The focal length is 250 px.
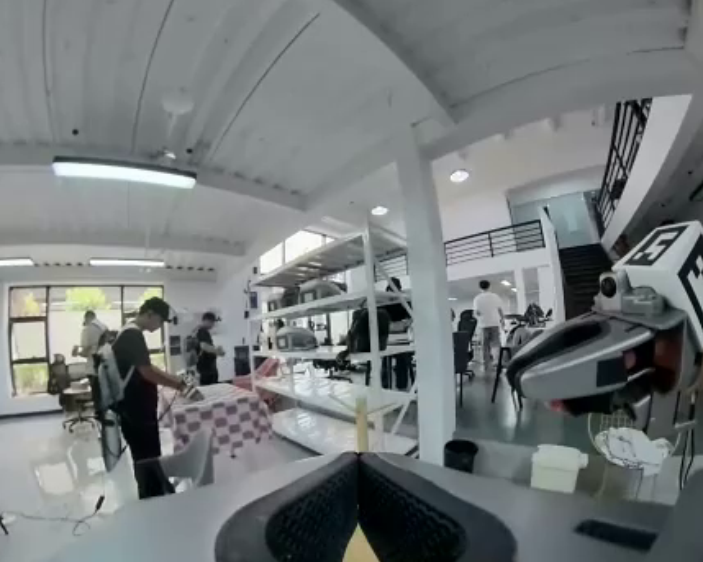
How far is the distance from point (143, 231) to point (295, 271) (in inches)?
107.99

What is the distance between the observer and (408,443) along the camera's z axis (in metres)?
1.825

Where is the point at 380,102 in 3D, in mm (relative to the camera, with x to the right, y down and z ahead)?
(221, -1425, 1811)

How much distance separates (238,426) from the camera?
1.465m

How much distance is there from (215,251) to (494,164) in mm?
7282

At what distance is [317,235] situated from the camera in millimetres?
8123

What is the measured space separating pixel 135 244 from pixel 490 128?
456.4 centimetres

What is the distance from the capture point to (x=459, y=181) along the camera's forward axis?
713.2cm

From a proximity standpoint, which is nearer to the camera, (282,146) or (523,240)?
(282,146)

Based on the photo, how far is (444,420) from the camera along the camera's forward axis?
1.596m

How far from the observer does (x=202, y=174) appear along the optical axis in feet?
7.461

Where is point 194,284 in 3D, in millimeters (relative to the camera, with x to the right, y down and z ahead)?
(-3497, -35, 5047)

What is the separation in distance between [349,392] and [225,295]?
14.962 feet

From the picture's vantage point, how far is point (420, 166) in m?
1.994

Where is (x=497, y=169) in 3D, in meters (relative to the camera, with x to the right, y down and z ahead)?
(4.189, -3.420, 6.566)

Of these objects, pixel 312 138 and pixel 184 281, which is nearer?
pixel 312 138

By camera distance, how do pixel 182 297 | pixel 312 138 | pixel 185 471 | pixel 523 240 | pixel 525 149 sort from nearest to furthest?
pixel 185 471 → pixel 312 138 → pixel 182 297 → pixel 525 149 → pixel 523 240

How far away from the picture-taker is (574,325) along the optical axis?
168 millimetres

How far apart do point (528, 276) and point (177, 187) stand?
8634mm

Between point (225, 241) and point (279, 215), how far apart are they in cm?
134.3

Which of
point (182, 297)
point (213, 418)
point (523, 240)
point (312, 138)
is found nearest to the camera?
point (213, 418)

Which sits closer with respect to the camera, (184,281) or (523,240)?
(184,281)

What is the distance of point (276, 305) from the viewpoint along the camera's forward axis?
9.035 ft
